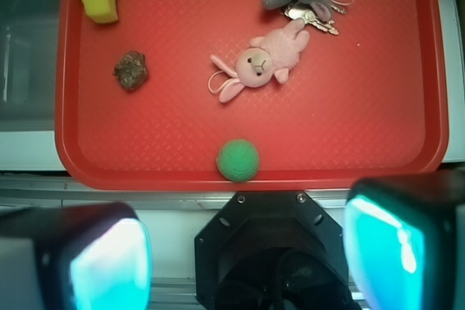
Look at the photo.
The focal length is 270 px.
The rock less wide than 50 millimetres? Reply YES or NO. Answer: YES
So how far away from us is the rock in this picture in millimetres? Answer: 279 millimetres from the camera.
